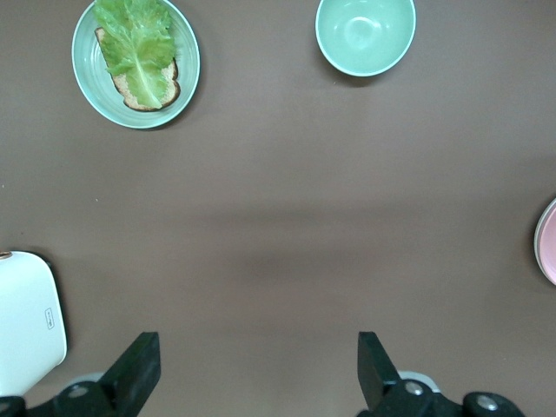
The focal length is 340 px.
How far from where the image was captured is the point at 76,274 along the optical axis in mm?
612

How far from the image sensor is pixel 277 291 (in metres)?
0.595

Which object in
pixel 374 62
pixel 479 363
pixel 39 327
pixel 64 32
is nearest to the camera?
pixel 374 62

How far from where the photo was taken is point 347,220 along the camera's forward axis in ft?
1.836

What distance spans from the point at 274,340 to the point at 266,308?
0.217ft

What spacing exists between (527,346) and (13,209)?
0.942 metres

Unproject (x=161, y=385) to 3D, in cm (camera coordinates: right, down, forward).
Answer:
(-23.5, 33.9, 65.5)

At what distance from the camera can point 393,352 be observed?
23.95 inches

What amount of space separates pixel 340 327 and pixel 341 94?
0.398m

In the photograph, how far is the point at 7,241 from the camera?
0.606m

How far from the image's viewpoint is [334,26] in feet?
1.571

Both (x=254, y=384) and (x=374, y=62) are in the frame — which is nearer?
(x=374, y=62)

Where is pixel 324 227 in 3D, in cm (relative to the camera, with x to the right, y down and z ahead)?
(7.3, 2.5, 56.4)

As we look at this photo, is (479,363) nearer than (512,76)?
No

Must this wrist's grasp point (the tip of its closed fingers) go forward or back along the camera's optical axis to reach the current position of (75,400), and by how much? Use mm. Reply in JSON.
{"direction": "back", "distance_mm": 65}

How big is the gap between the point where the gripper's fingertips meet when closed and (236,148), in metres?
0.419

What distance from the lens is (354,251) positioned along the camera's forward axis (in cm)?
57.1

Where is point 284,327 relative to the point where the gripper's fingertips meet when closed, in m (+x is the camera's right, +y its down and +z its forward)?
(0.017, 0.146, 0.445)

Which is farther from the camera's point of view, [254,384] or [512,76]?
[254,384]

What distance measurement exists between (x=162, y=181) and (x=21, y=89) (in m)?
0.270

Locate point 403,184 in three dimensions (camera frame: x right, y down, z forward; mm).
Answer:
(198, -44, 542)

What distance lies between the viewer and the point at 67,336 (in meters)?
0.643

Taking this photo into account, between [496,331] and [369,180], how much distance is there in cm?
35.6

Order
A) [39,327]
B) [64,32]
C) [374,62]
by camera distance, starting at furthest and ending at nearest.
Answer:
1. [39,327]
2. [64,32]
3. [374,62]

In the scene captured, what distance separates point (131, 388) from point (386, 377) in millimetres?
91

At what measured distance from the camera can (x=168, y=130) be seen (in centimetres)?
54.5

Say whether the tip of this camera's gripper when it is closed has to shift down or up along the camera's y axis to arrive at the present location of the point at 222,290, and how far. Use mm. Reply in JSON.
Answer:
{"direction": "down", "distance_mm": 78}
